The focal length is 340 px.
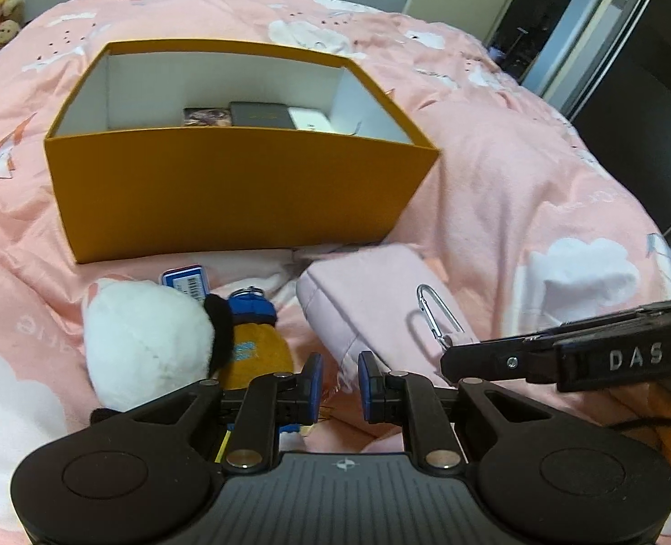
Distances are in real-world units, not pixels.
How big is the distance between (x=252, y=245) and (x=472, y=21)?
7.289 feet

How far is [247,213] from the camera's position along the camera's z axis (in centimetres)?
23.1

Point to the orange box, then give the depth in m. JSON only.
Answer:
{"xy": [235, 203], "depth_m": 0.220}

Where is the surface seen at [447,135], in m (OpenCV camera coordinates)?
(0.114, -0.141, 0.317)

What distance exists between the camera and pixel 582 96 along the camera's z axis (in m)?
1.257

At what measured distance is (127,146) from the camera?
15.4 centimetres

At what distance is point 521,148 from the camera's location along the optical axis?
0.958ft

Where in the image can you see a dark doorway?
(639, 67)

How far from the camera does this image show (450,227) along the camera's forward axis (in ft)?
0.971

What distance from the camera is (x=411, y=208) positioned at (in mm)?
314

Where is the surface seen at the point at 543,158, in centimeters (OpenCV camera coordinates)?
(21.2, -11.9, 28.8)

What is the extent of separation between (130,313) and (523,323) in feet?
0.953

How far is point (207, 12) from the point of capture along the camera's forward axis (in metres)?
0.383

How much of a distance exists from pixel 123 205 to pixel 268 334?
126 mm

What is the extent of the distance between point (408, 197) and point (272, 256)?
0.398 ft

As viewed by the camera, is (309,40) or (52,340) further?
(309,40)

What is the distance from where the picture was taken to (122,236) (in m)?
0.200

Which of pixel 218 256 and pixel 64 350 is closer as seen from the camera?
pixel 64 350

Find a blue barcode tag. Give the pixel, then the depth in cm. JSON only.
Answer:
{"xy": [187, 283], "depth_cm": 21.2}

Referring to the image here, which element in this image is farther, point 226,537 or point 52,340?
point 52,340
